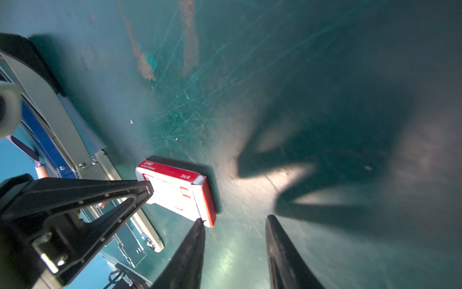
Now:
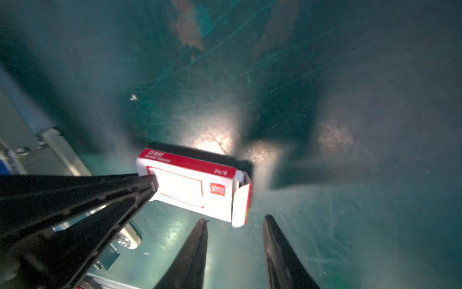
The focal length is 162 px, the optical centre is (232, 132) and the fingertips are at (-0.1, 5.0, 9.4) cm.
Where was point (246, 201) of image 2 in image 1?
[204, 202]
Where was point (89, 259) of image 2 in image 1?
[97, 242]
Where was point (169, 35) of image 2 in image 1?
[138, 74]
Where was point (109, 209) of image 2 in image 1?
[118, 208]
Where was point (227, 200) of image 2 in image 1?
[193, 202]
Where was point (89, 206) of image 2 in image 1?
[97, 200]
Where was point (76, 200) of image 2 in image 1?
[87, 194]
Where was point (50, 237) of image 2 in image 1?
[80, 226]
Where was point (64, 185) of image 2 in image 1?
[83, 185]
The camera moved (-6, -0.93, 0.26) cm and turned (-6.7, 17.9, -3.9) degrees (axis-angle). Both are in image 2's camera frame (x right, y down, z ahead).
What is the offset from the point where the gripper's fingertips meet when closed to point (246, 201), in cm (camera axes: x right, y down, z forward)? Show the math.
Same point in image 1: (204, 202)
Lens distortion: small
With the camera's turn undone = (204, 202) rotated by (6.7, -17.9, 3.9) degrees = (145, 183)
Disparity in x = 145 − 246 = -101 px
Pixels from centre = 145 − 232 = -87 px
Depth = (focal length × move right − pixels from centre × move ahead) ÷ disparity = (162 × (-6) − (-87) × 0.26) ÷ (-101) = (-972 − (-22.62)) ÷ (-101) = -949.38 ÷ (-101) = 9.4 cm
Right of the camera ≈ 0.8 cm
Down from the camera ≈ 3.8 cm
From the fingertips = (right, down, depth) − fingertips = (0.8, 3.8, 9.4) − (-0.1, 5.0, 9.4) = (0.9, -1.2, 0.0) cm
Would the fingertips close on that exact spot? maybe
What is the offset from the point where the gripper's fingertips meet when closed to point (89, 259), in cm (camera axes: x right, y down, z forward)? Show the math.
Same point in image 1: (97, 242)
Lens distortion: small
With the camera's turn undone = (97, 242) rotated by (6.7, -17.9, 3.9) degrees = (-14, 241)
Disparity in x = -14 − 89 = -103 px
Pixels from centre = -14 − 232 = -246 px
Depth = (focal length × move right − pixels from centre × move ahead) ÷ disparity = (162 × (-6) − (-246) × 0.26) ÷ (-103) = (-972 − (-63.96)) ÷ (-103) = -908.04 ÷ (-103) = 8.8 cm
Right of the camera ≈ -7.8 cm
Down from the camera ≈ 6.5 cm
From the fingertips = (right, down, depth) − fingertips = (-7.8, 6.5, 8.8) − (-0.1, 5.0, 9.4) = (-7.7, 1.5, -0.6) cm
Would the fingertips close on that exact spot? no
